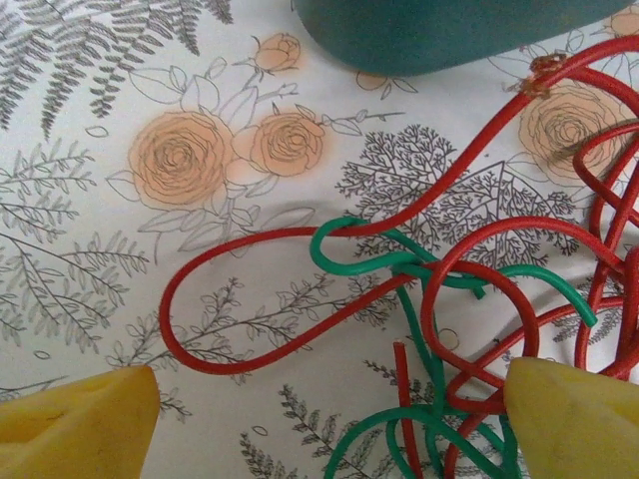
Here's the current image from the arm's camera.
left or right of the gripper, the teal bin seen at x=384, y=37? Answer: right
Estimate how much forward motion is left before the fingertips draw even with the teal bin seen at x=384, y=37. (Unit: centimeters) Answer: 6.7
